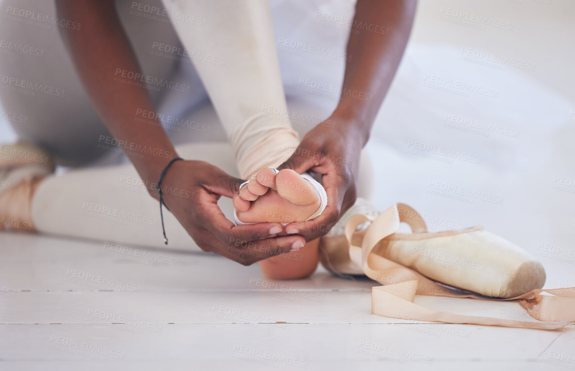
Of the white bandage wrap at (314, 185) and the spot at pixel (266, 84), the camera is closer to the white bandage wrap at (314, 185).
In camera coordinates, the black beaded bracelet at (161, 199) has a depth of 629 mm.
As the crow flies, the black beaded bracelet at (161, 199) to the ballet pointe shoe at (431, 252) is 289 mm.
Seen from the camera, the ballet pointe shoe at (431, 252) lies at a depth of 595 mm.
